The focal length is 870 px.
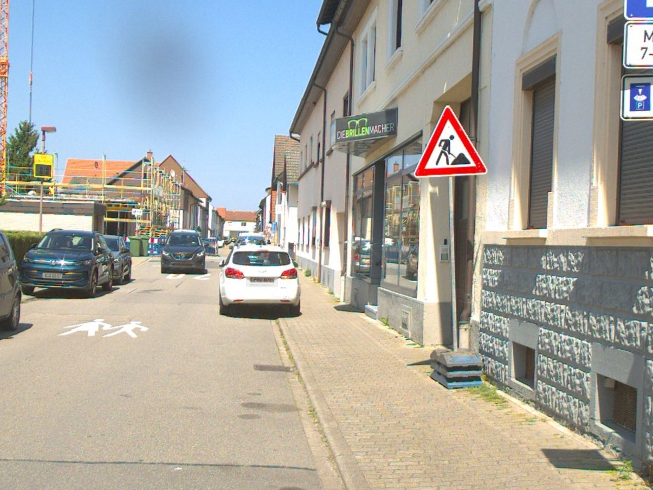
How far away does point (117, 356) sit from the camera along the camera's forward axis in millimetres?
11982

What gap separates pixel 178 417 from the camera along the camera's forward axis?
791cm

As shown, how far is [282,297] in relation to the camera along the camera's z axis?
18.6 meters

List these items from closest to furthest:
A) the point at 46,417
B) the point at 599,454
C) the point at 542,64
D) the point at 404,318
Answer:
the point at 599,454, the point at 46,417, the point at 542,64, the point at 404,318

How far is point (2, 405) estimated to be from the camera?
314 inches

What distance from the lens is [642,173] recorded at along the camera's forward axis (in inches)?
261

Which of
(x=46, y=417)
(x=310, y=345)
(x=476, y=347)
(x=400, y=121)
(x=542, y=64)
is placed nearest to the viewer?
(x=46, y=417)

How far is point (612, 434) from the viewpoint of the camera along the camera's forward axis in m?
6.53

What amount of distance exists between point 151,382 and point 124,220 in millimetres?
47906

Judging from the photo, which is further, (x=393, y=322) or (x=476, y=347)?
(x=393, y=322)

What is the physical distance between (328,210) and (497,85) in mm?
20627

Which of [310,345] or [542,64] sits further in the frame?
[310,345]

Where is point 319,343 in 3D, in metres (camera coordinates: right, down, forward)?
(-0.10, 1.51, 14.07)

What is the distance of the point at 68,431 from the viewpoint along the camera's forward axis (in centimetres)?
697

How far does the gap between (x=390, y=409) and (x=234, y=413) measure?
58.9 inches

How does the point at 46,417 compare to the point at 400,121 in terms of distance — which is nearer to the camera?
the point at 46,417

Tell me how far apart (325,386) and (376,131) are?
8061 mm

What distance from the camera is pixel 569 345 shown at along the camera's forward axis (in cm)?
739

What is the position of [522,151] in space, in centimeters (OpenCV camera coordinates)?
(203, -93, 909)

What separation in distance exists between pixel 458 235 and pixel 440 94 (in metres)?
2.05

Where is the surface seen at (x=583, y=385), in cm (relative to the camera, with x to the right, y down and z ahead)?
(209, 109, 713)

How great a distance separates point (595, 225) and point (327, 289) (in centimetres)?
2196

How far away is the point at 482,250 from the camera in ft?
34.1
